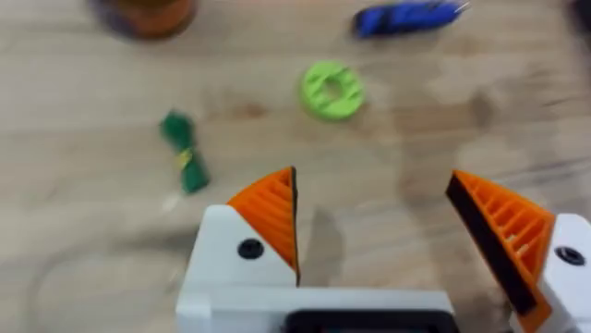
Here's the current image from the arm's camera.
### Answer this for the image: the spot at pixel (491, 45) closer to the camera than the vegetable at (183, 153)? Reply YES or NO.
NO

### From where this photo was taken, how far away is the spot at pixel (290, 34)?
50.2 centimetres

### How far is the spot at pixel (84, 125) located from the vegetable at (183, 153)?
11.4 centimetres

